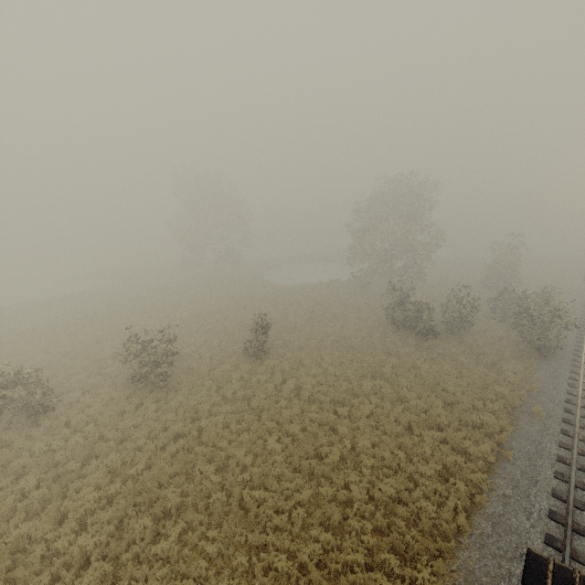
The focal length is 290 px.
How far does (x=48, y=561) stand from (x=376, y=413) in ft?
43.3

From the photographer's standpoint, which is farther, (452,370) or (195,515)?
(452,370)

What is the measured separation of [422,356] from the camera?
20828mm

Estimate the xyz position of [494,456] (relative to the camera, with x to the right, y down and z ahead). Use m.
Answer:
(8.40, 6.84, 12.20)

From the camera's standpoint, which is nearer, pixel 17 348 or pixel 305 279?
pixel 17 348

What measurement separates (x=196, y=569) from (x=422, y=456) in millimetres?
9208

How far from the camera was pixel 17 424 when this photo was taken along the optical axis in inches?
561

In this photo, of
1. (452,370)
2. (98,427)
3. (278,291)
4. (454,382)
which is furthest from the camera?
(278,291)

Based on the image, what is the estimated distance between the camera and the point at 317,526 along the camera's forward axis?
9617 millimetres

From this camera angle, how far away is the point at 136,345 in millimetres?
15805

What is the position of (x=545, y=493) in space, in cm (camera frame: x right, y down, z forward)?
(870, 691, 1007)

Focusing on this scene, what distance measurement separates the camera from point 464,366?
62.4 feet

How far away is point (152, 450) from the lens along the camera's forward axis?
1291 cm

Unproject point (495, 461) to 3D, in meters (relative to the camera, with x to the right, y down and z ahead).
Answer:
(8.25, 6.84, 11.86)

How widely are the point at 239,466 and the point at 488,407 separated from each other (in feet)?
42.1

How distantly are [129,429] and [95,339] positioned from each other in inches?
510

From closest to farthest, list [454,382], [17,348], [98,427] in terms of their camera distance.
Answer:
[98,427], [454,382], [17,348]

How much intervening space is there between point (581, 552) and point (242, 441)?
1158 centimetres

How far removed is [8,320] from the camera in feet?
94.7

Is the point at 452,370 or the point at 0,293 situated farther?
the point at 0,293

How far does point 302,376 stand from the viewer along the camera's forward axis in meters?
18.4
